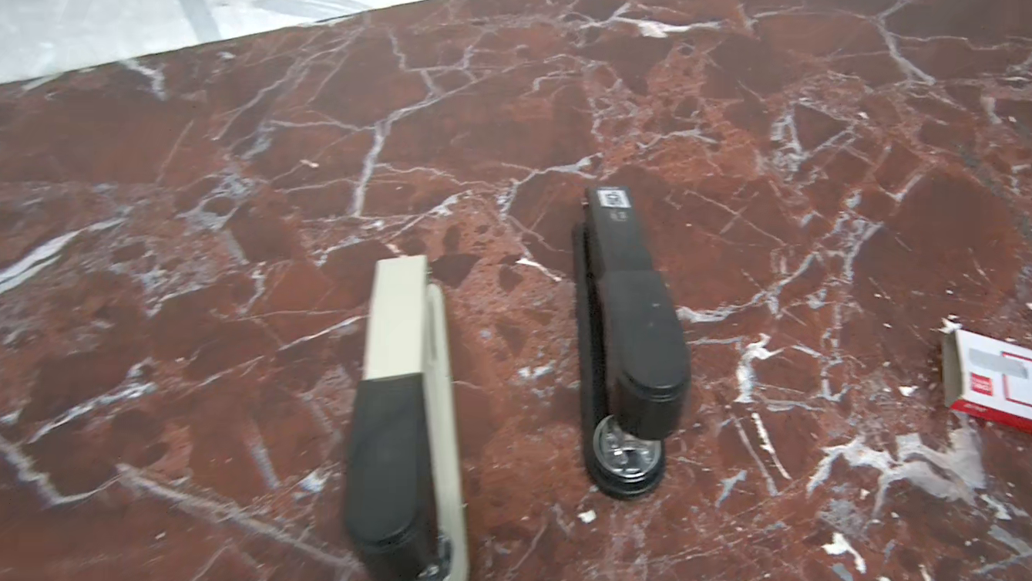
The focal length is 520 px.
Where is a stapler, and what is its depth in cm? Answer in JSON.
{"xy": [632, 342], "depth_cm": 19.1}
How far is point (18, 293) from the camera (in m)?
0.288
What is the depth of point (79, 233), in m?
0.309
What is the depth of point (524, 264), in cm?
29.7
